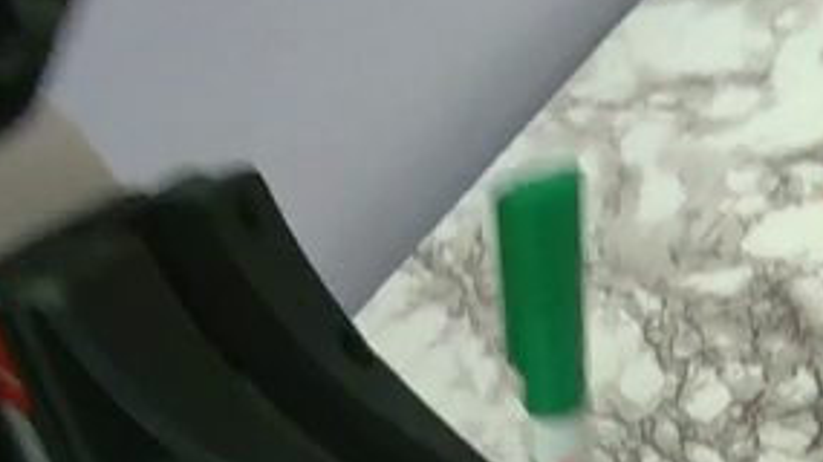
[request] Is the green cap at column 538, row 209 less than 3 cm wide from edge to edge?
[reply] yes
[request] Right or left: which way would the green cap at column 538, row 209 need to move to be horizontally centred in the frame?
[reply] left
